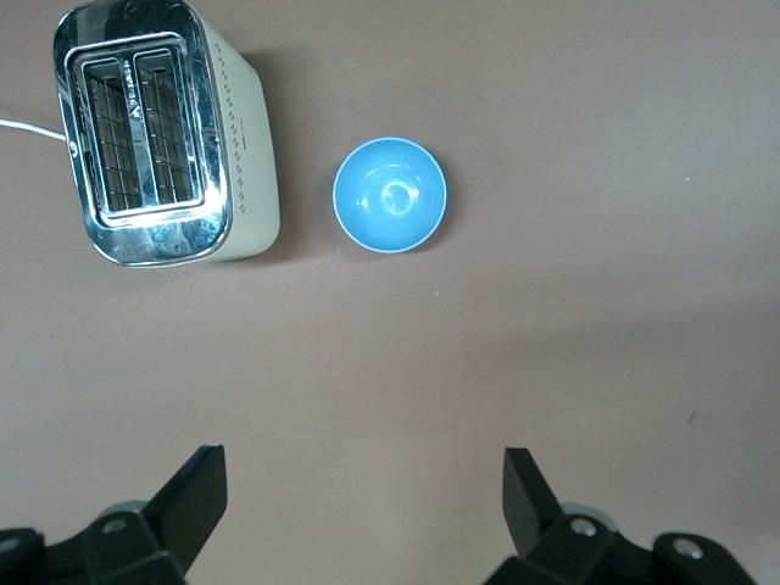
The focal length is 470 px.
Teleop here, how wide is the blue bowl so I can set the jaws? around 5.4 inches
